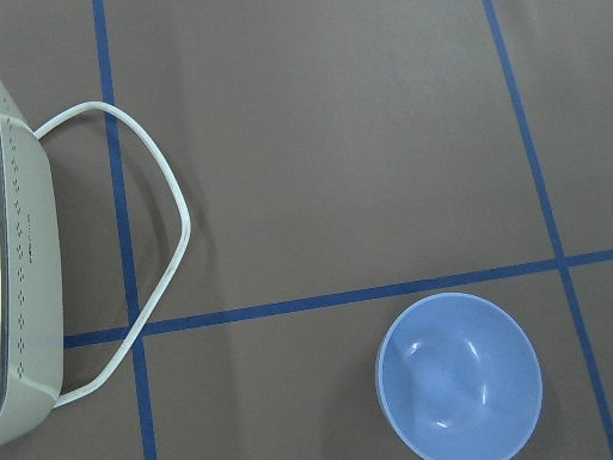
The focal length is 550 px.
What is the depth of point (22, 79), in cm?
49.8
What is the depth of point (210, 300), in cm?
47.8
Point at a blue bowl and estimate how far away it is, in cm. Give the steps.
Position in the image: (459, 387)
Edges: (403, 440), (518, 325)
Size in the image = √((518 - 403)² + (440 - 325)²) = 163 px
True size ≈ 13.5 cm
Depth = focal length · true size / size in the image = 550 · 13.5 / 163 = 45.6 cm
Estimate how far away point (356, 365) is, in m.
0.485
